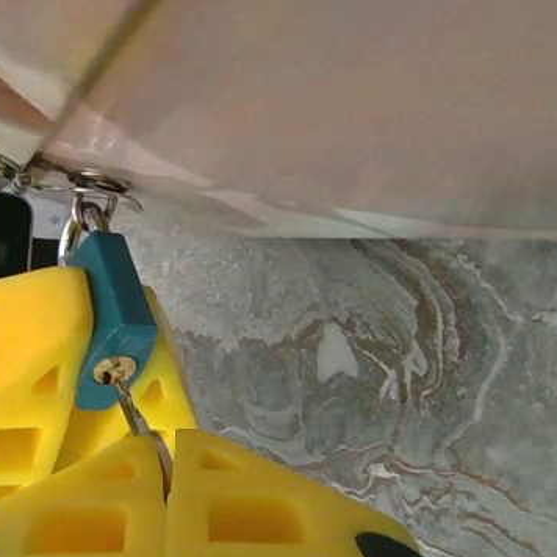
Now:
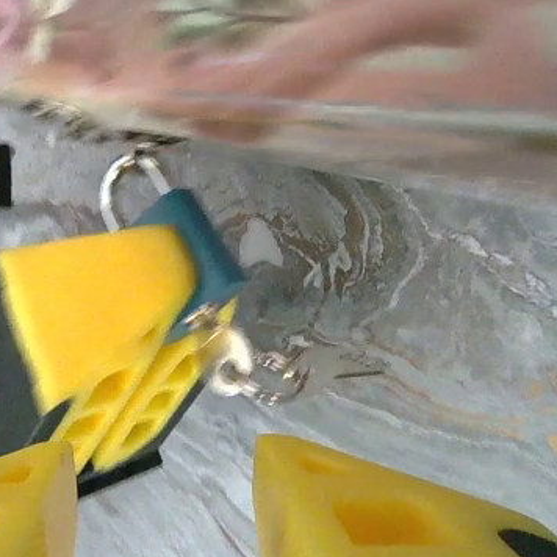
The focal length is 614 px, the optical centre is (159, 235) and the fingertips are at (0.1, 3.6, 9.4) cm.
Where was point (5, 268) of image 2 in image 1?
out of view
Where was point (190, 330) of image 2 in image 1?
[113, 398]
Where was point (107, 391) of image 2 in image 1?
[17, 459]
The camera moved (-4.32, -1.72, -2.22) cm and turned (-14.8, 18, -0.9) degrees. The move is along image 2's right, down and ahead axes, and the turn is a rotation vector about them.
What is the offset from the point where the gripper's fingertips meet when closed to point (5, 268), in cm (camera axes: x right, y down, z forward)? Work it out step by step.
In image 1: out of view, so can't triangulate
Depth by eye ≈ 12.1 cm
Right of the camera = (x - centre x) * depth / focal length = (5 - 159) * 12.1 / 614 = -3.0 cm
Down from the camera = (y - centre y) * depth / focal length = (268 - 235) * 12.1 / 614 = 0.7 cm
Offset = (right, down, depth) - fingertips = (-3.0, 0.7, 12.1) - (0.1, 3.6, 9.4) = (-3.1, -2.9, 2.7) cm
If I closed now, would that point be between the fingertips? no
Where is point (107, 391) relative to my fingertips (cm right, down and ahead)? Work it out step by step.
In image 1: (17, 459)
Lens distortion: small
With the camera's turn undone = (17, 459) rotated by (14.8, -18, 0.9) degrees = (-197, 304)
Parallax in x = -197 - 107 = -304 px
Pixels from centre = -197 - 159 = -356 px
Depth = (focal length * move right - pixels from centre * move ahead) / parallax = (614 * (-4.32) - (-356) * (-2.22)) / (-304) = (-2652.48 - 790.32) / (-304) = -3442.8 / (-304) = 11.3 cm
Right of the camera = (x - centre x) * depth / focal length = (107 - 159) * 11.3 / 614 = -1.0 cm
Down from the camera = (y - centre y) * depth / focal length = (391 - 235) * 11.3 / 614 = 2.9 cm
Offset = (right, down, depth) - fingertips = (-1.0, 2.9, 11.3) - (0.1, 3.6, 9.4) = (-1.1, -0.7, 1.9) cm
If I closed now, would that point be between the fingertips? no
